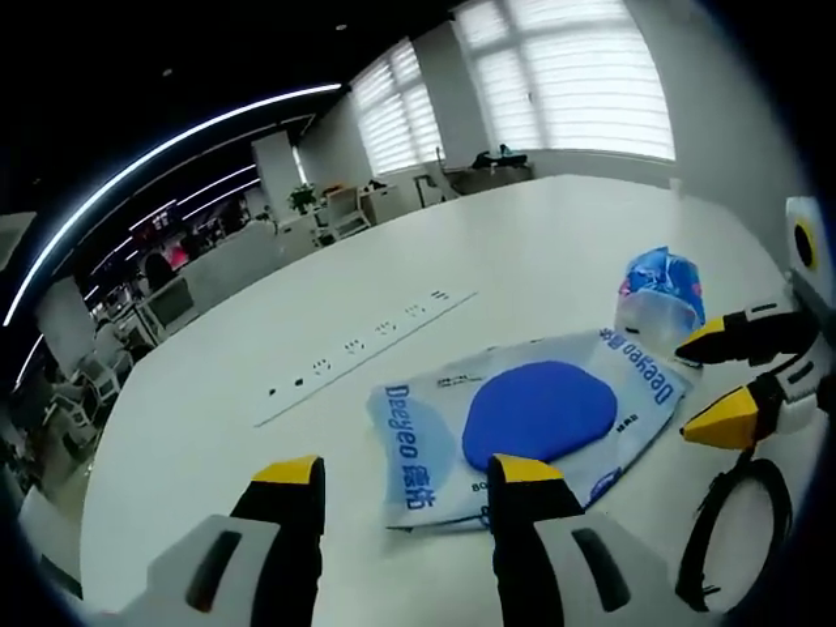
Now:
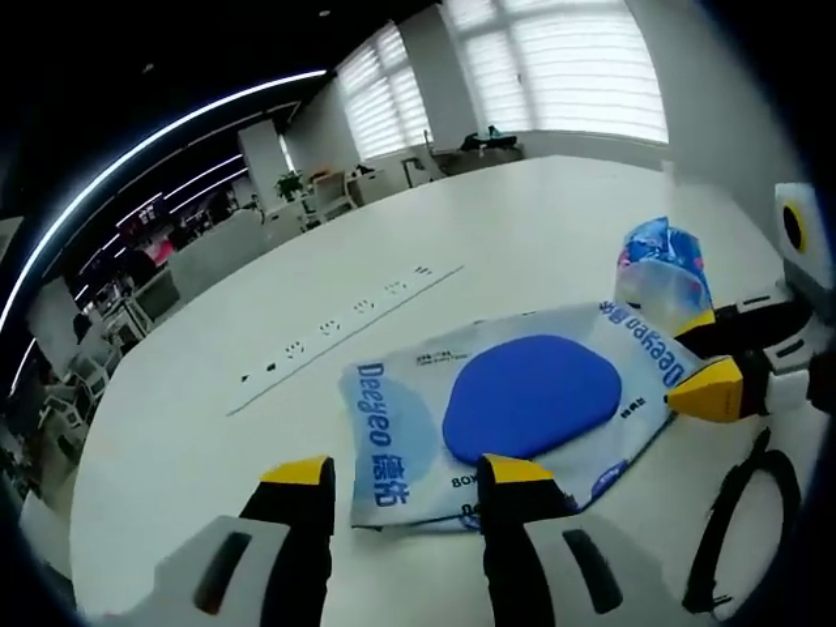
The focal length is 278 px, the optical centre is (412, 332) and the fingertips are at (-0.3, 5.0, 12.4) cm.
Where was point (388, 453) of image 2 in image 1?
[415, 464]
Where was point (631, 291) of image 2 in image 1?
[630, 319]
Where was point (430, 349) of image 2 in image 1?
[449, 373]
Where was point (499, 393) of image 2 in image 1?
[509, 413]
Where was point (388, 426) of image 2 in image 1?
[415, 441]
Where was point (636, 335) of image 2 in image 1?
[632, 359]
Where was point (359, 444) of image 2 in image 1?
[390, 457]
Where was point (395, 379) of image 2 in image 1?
[420, 400]
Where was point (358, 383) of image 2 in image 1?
[387, 403]
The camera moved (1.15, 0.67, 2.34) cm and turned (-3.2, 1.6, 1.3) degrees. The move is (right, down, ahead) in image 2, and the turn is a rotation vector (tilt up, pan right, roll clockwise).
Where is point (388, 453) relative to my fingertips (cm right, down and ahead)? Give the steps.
Match in image 1: (415, 464)
Lens distortion: too large to triangulate
Depth ≈ 13.0 cm
Right of the camera ≈ -1.2 cm
Down from the camera ≈ 6.1 cm
Offset = (right, down, depth) - fingertips = (-1.2, 6.1, 13.0) - (-0.3, 5.0, 12.4) = (-0.9, 1.1, 0.6) cm
Between the fingers? maybe
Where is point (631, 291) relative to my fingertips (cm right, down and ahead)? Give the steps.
Match in image 1: (630, 319)
Lens distortion: too large to triangulate
Depth ≈ 17.5 cm
Right of the camera ≈ 18.2 cm
Down from the camera ≈ -3.4 cm
Offset = (right, down, depth) - fingertips = (18.2, -3.4, 17.5) - (-0.3, 5.0, 12.4) = (18.5, -8.4, 5.1) cm
Between the fingers? no
